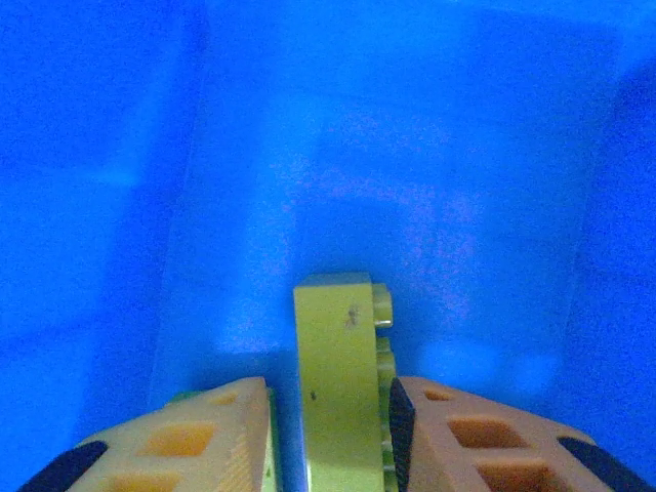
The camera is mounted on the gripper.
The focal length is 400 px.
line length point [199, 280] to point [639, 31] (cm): 15
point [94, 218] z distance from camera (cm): 10
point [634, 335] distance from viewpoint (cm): 10
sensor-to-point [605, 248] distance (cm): 12
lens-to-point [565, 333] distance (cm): 12
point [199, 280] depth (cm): 13
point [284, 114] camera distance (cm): 13
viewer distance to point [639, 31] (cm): 12
